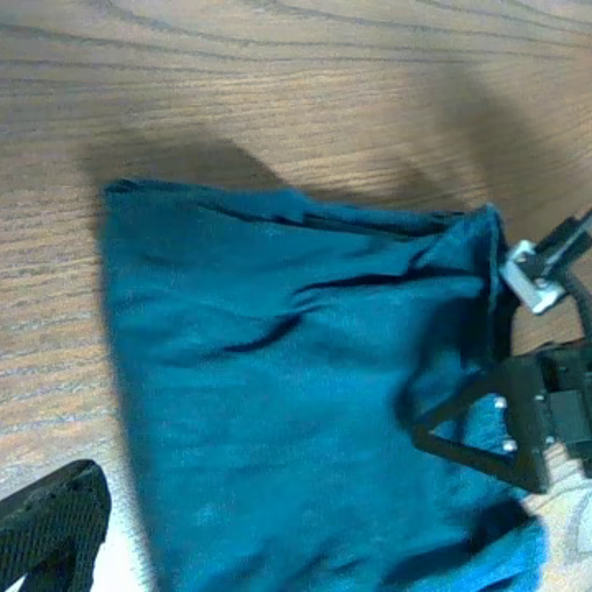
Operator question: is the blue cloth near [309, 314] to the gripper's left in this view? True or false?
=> true
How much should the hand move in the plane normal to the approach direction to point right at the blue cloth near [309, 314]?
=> 0.030 m to the left, 0.082 m down
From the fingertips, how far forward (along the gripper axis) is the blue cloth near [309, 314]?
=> 0.219 m
